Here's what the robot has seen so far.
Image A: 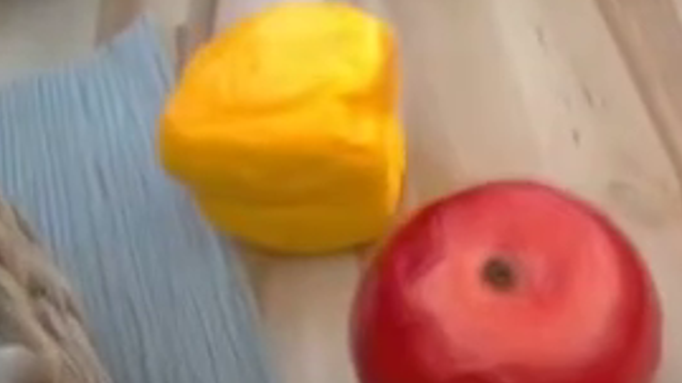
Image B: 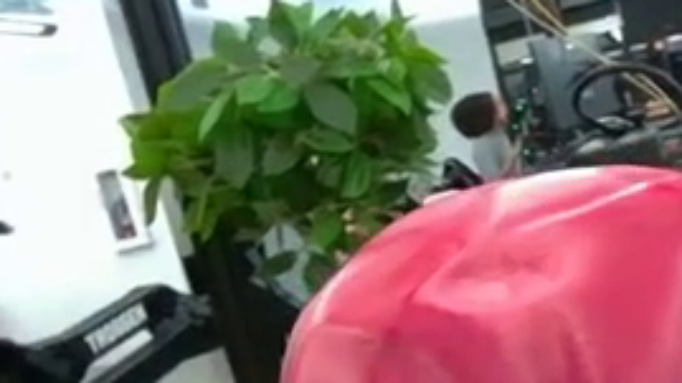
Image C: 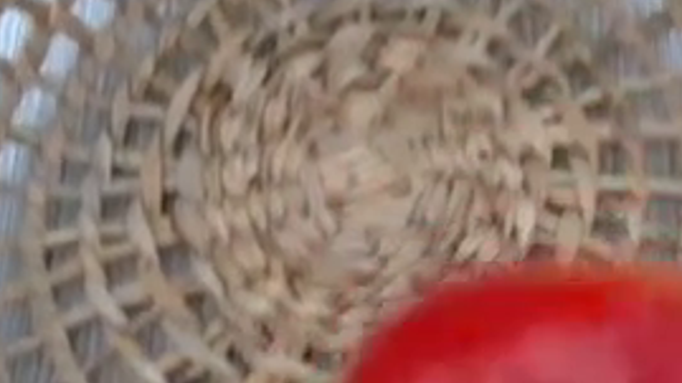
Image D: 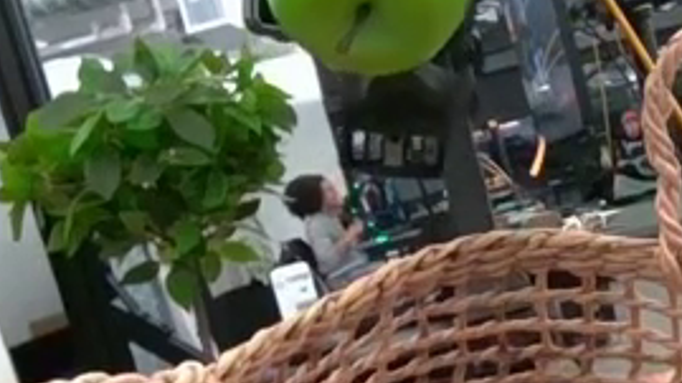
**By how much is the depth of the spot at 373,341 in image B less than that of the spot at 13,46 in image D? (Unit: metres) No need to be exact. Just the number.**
0.73

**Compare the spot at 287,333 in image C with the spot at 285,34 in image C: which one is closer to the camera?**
spot at 287,333 in image C

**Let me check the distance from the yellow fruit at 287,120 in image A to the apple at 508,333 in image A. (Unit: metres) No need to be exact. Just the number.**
0.11

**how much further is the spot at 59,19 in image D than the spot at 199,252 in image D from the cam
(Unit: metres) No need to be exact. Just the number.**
4.84

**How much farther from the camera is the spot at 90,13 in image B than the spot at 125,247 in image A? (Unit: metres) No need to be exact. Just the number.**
5.27

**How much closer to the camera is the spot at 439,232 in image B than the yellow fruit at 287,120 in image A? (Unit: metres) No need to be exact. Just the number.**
0.18

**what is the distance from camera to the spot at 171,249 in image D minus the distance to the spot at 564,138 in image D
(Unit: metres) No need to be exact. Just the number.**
-0.52

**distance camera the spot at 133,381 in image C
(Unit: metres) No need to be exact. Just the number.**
0.27

